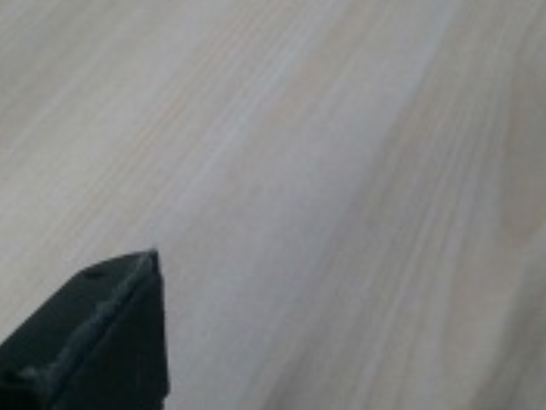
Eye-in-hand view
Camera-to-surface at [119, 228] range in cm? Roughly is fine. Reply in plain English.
It's about 15 centimetres away.
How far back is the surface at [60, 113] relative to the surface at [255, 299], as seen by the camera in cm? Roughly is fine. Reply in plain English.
By about 3 centimetres.
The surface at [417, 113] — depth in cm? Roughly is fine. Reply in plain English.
Somewhere near 17 centimetres.
